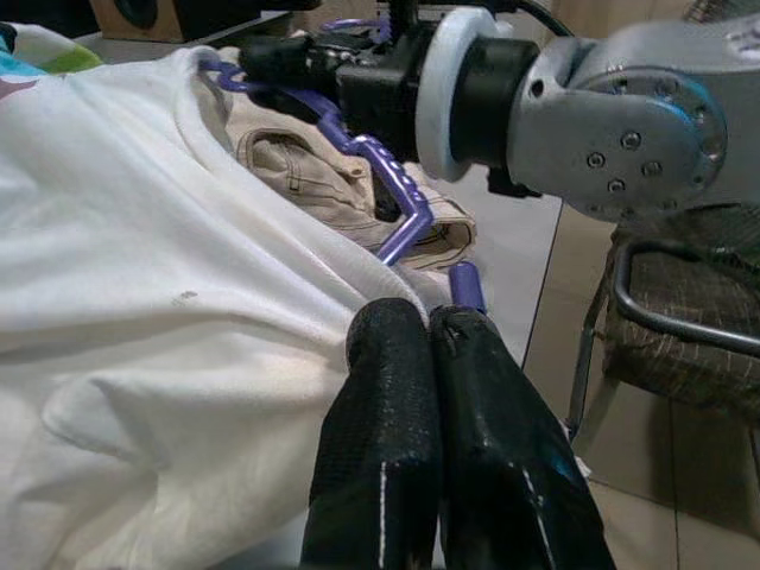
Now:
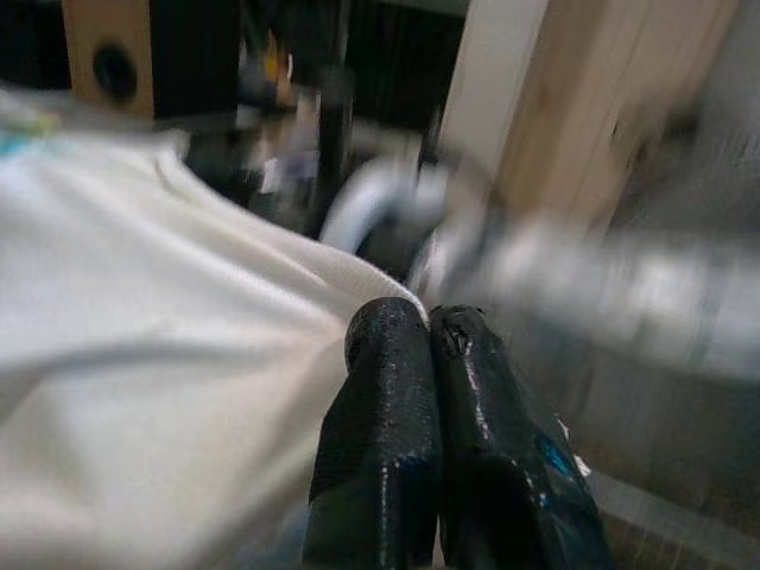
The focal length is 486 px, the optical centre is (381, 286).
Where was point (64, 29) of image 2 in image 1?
out of view
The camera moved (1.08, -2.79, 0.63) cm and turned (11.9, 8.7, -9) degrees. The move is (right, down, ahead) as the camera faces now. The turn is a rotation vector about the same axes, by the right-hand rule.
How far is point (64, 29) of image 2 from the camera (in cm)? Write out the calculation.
Same point in image 1: out of view, so can't triangulate
Depth by eye ≈ 85.7 cm
